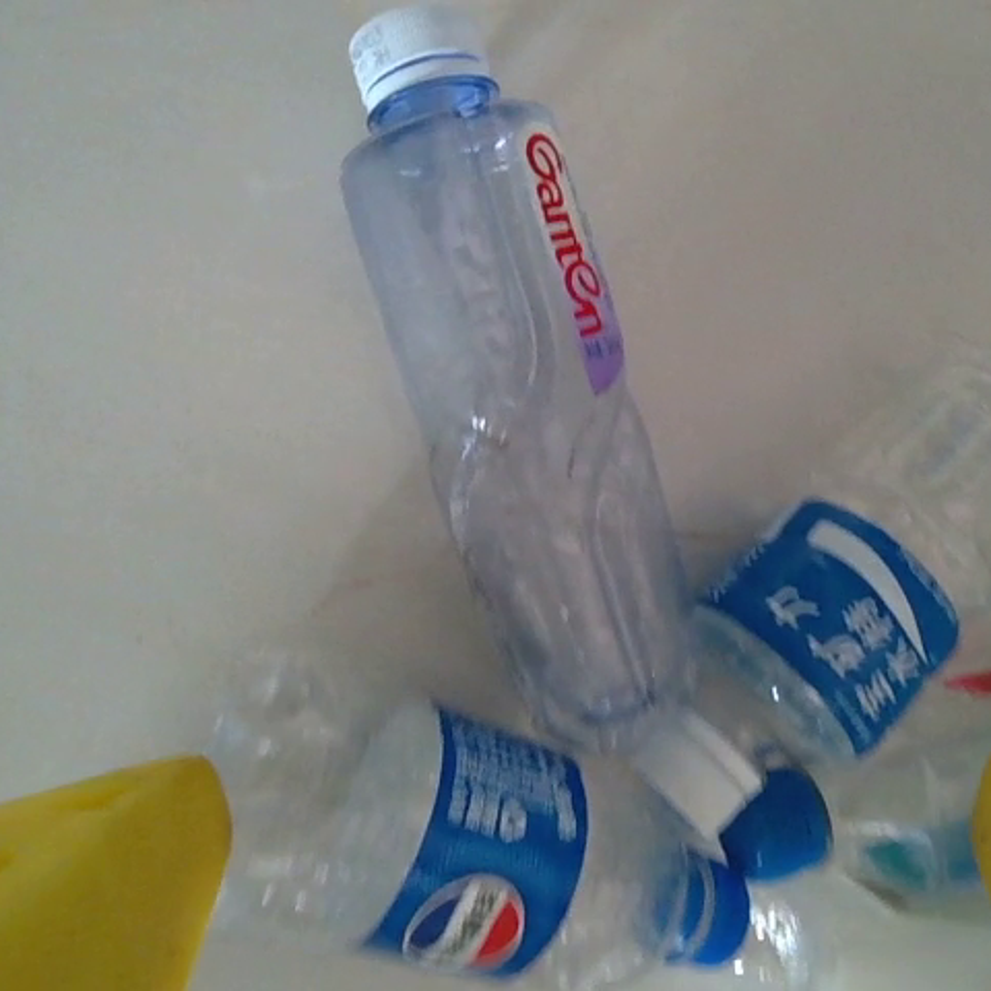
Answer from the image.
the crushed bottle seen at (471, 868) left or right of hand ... left
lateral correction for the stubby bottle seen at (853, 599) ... right
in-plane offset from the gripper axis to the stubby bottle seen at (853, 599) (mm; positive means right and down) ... (65, 41)
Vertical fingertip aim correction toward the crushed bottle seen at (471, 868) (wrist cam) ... down
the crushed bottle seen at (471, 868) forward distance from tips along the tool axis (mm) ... 52
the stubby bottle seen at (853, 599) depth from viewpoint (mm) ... 205
